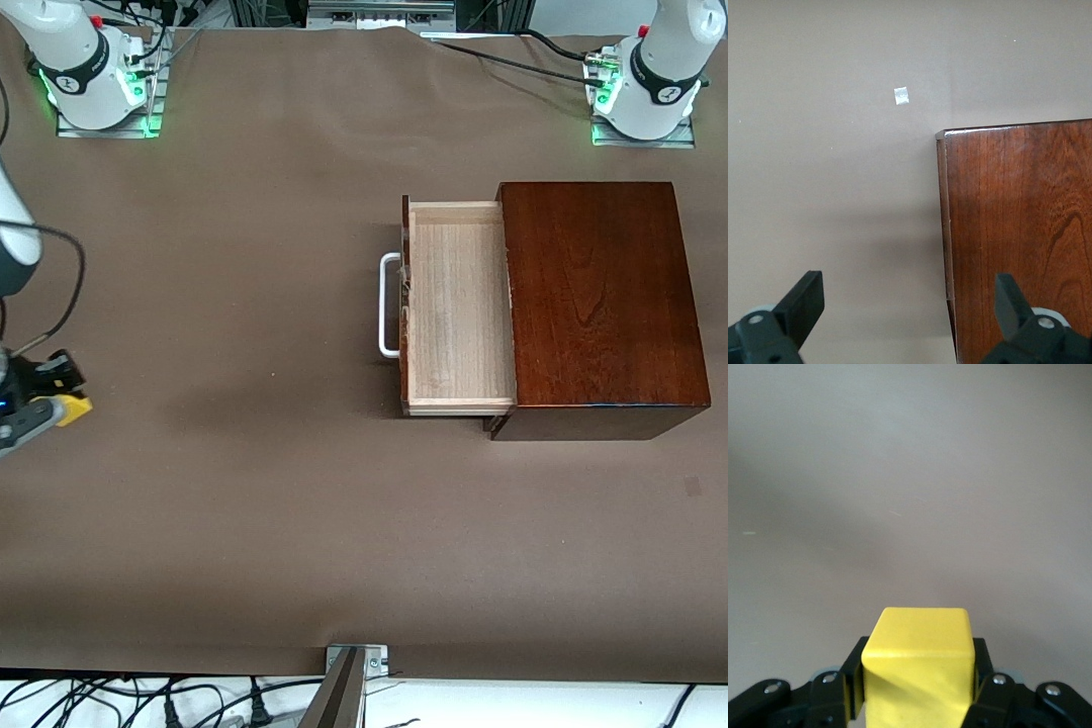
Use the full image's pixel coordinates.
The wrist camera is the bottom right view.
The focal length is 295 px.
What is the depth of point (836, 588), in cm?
36.6
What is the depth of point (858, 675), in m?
0.131
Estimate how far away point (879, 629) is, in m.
0.149
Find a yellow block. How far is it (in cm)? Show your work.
Location: (919, 656)
Edges: (864, 667), (974, 667)
Size in pixels = 974 - 864 = 110 px
True size: about 4.8 cm
Distance = focal length * true size / size in pixels = 295 * 4.8 / 110 = 12.9 cm
